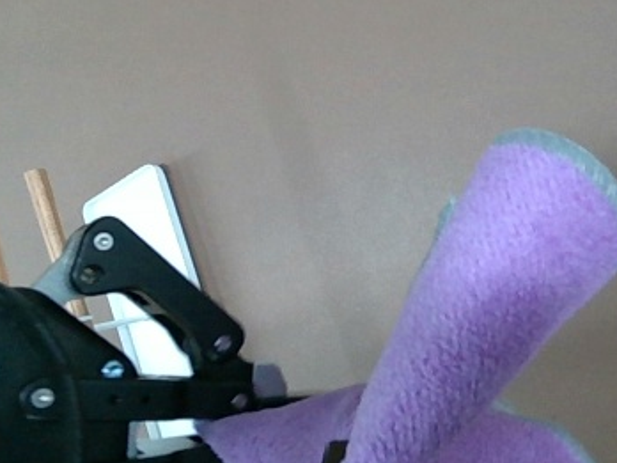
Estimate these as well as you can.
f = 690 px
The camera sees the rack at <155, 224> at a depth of six hundred fifteen millimetres.
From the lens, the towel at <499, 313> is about one hundred thirty-nine millimetres away.
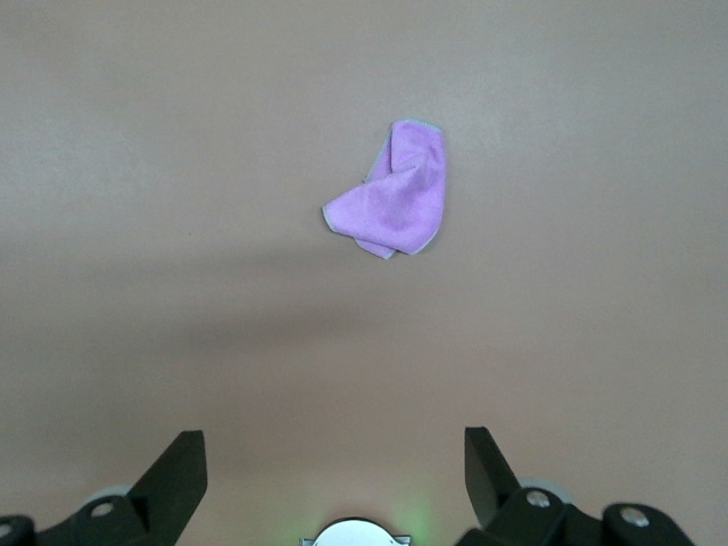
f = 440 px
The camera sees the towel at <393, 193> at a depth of five hundred eighty-eight millimetres.
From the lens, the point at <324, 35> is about five hundred seventy-six millimetres away.
